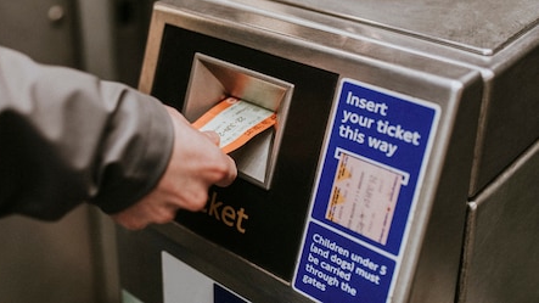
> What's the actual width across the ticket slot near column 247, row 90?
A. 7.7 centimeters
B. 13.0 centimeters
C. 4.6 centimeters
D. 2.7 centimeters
A
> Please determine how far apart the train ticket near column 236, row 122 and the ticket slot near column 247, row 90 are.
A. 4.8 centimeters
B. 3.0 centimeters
B
